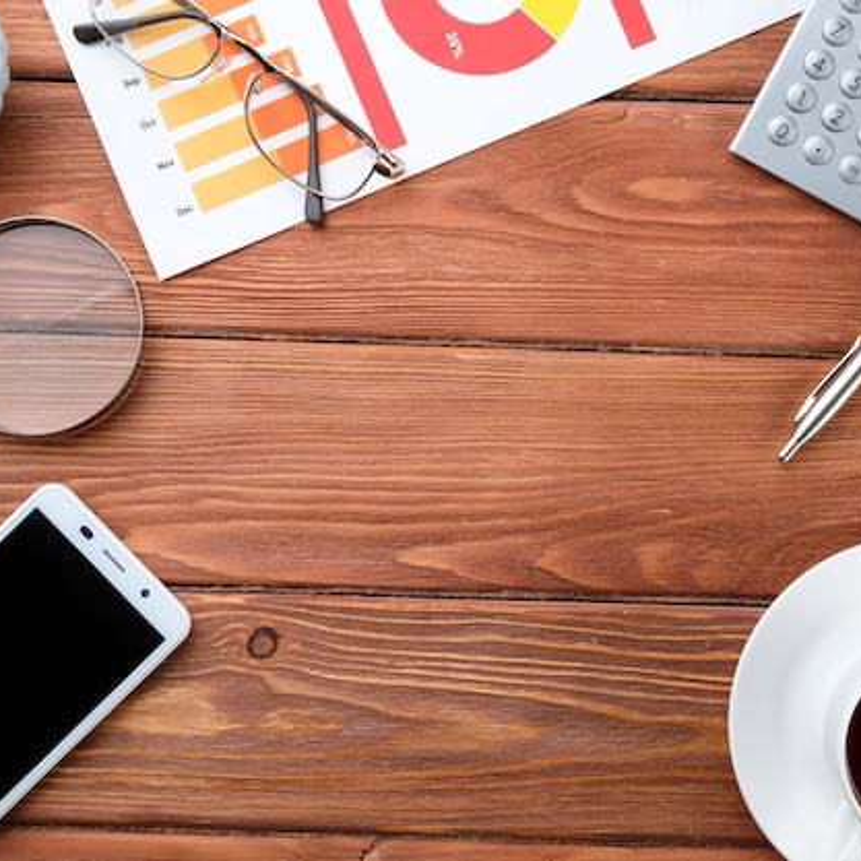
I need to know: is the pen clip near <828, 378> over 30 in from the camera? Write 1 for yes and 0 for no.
0
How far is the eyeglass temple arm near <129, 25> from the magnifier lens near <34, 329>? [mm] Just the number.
112
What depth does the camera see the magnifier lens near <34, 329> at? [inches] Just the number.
26.0
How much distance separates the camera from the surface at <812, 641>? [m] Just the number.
0.627
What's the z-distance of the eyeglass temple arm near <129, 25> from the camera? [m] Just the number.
0.657
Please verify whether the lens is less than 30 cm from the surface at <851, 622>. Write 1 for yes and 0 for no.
0
